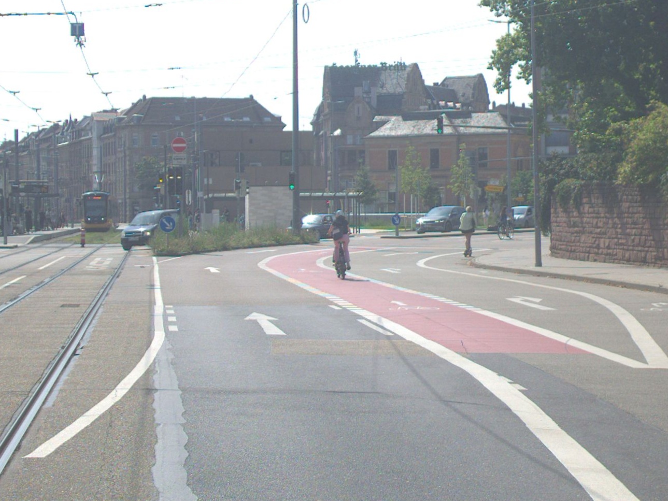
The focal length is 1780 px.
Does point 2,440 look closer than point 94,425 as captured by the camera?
Yes

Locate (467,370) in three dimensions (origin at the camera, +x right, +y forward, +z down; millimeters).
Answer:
(1274, 16928, 1140)

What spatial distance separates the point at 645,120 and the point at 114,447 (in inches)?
1513

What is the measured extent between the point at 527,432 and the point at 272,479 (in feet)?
10.2

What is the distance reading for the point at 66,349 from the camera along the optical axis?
1865 centimetres

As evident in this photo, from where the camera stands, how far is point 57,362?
17.1 metres

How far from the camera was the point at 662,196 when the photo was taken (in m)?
47.2

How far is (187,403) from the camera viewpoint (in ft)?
44.4

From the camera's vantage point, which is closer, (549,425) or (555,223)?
(549,425)

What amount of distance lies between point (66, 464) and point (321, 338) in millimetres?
10379

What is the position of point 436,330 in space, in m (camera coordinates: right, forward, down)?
(1.27, 22.08, 0.99)

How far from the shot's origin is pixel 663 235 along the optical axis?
47.2 metres

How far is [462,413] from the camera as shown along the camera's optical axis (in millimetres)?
13616

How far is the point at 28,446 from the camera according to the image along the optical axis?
11.2 m

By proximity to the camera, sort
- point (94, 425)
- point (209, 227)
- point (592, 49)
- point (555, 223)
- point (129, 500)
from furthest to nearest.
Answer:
point (209, 227) → point (592, 49) → point (555, 223) → point (94, 425) → point (129, 500)

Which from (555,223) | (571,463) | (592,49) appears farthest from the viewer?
(592,49)

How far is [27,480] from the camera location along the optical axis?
982cm

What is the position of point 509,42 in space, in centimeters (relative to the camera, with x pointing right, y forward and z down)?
(751, 7594, -888)

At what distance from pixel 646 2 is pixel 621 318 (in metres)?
30.8

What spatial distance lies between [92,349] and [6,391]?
4634mm

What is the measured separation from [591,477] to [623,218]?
41.3 metres

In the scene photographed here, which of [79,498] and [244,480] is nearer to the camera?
[79,498]

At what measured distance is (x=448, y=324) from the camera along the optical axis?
75.5 ft
